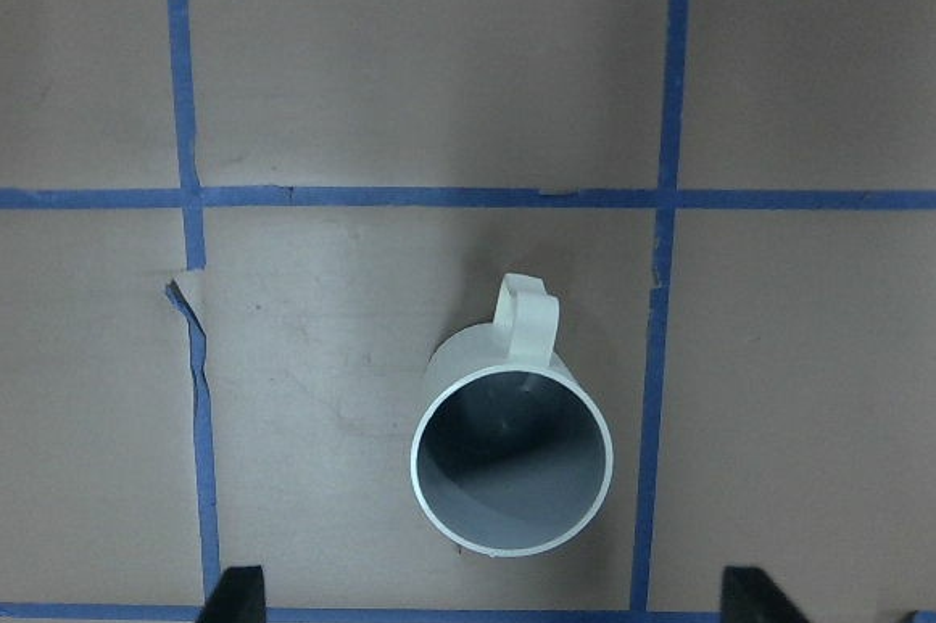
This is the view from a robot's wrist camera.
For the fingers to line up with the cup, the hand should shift 2.9cm to the right.
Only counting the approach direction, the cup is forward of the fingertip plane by 22.7cm.
